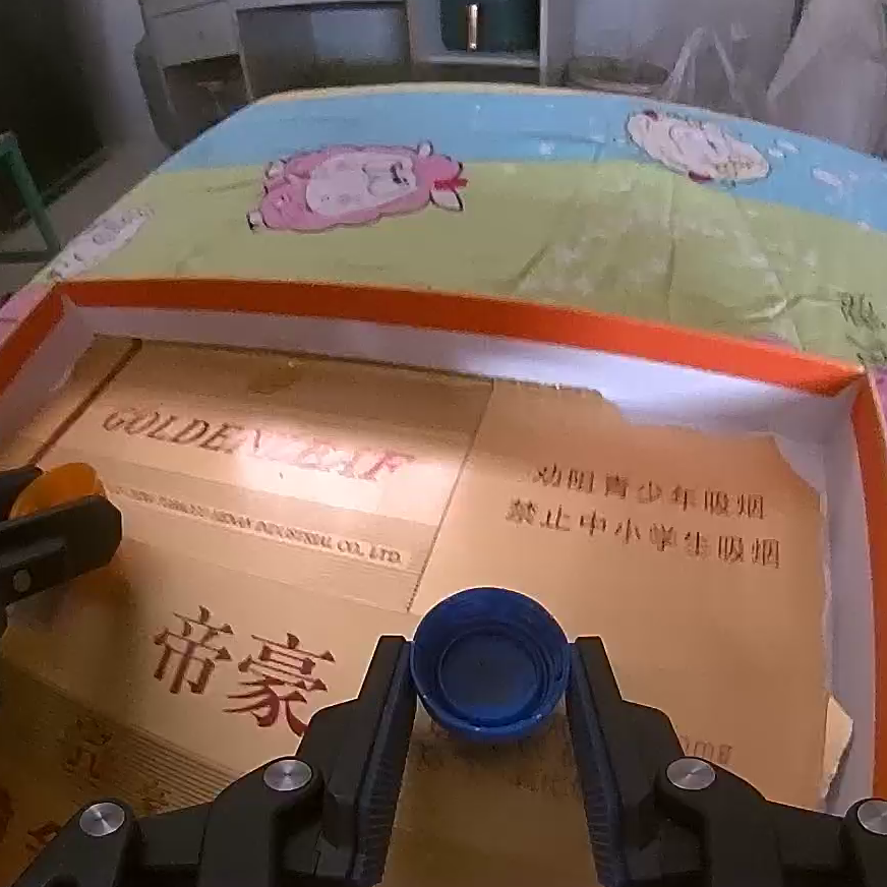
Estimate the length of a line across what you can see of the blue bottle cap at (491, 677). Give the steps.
Actual size ≈ 3.1 cm
Edges: (491, 587), (491, 743)
Apparent size = 743 − 587 = 156 px
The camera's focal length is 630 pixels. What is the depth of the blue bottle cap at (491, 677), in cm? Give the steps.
Distance = focal length × actual size ÷ apparent size = 630 × 3.1 ÷ 156 = 12.5 cm
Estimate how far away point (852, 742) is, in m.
0.117
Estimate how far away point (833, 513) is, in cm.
15.5
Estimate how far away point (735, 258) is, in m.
0.247
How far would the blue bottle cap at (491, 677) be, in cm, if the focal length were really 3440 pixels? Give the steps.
Distance = focal length × actual size ÷ apparent size = 3440 × 3.1 ÷ 156 = 68.4 cm
